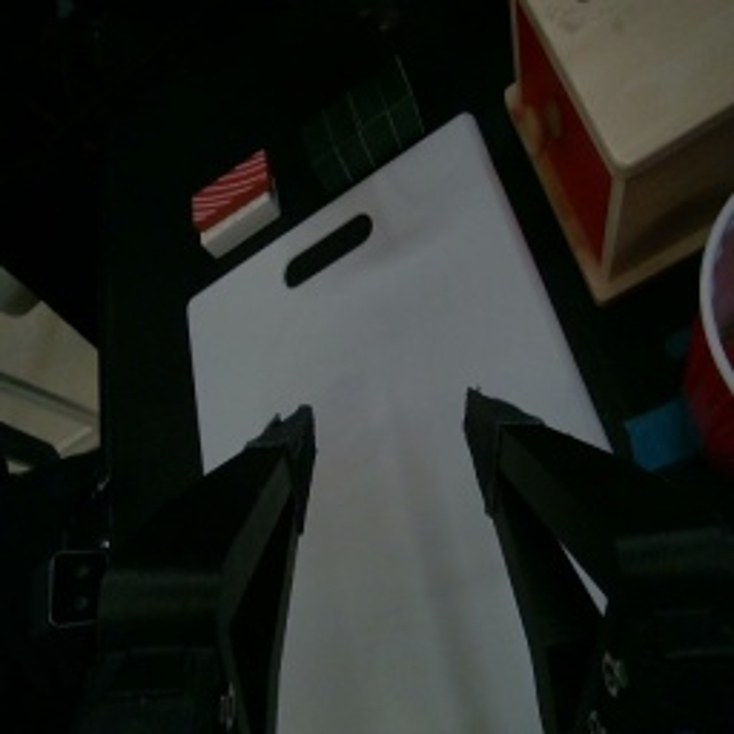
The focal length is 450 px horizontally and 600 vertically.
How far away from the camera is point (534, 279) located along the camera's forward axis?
30.6 cm

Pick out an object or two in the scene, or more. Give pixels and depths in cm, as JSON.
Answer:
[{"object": "sushi roll", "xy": [230, 190], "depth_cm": 40.0}]

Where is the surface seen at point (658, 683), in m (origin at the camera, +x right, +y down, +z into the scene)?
(0.042, 0.034, 0.064)

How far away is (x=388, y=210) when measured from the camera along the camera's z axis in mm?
368

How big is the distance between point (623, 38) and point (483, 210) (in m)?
0.135

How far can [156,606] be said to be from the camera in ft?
0.230

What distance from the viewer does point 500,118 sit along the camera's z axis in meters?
0.356

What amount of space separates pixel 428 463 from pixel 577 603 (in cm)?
19.1

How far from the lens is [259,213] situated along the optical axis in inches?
15.96

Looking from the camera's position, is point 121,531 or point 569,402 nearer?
point 569,402

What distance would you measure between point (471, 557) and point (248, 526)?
21.3 cm

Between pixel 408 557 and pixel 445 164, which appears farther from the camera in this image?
pixel 445 164

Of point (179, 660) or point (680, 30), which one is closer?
point (179, 660)

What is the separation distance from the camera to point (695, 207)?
0.243m

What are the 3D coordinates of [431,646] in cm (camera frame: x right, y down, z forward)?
(3.8, 12.2, 26.3)

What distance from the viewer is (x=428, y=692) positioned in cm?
25.6

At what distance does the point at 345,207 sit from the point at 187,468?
212 millimetres

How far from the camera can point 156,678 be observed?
6.8 cm
